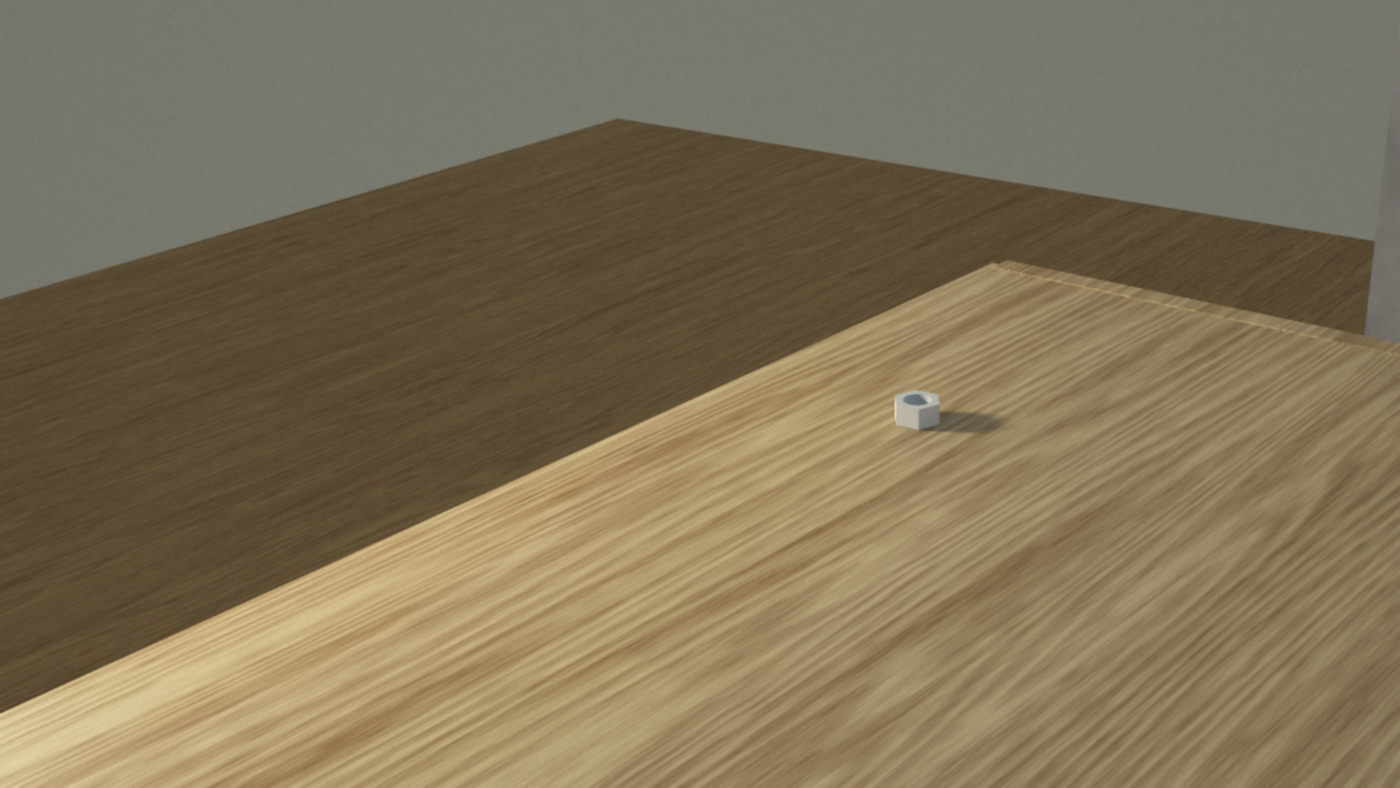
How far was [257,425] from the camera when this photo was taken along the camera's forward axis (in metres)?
3.873

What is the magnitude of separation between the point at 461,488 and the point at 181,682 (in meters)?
3.150

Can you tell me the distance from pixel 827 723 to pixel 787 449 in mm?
139

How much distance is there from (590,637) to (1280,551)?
0.563 feet

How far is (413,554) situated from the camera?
0.423m

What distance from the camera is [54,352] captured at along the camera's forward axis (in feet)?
14.492

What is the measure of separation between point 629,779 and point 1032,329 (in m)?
0.275

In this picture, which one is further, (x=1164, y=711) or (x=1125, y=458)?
(x=1125, y=458)

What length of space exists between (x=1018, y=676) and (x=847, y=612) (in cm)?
4.6

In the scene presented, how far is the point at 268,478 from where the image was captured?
3.592 m

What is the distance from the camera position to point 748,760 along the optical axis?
0.332 metres

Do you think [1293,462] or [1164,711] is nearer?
[1164,711]

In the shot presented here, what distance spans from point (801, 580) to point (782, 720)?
0.060 meters

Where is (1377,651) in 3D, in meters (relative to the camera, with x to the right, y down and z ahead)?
(0.149, 0.057, 0.357)

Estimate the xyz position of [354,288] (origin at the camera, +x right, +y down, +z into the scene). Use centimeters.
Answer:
(-102.2, -31.2, 479.3)

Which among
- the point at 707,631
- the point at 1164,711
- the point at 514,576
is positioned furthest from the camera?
the point at 514,576

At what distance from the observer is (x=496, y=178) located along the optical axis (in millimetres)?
5875

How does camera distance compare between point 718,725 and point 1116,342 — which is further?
point 1116,342

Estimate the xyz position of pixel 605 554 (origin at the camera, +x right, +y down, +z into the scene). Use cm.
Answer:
(-2.4, 4.1, 41.8)

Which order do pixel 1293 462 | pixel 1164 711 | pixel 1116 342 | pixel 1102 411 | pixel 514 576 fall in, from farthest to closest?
pixel 1116 342, pixel 1102 411, pixel 1293 462, pixel 514 576, pixel 1164 711

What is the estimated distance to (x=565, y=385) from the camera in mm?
4005

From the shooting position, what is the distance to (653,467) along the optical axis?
1.524 ft

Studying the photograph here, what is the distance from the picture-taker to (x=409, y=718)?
13.89 inches
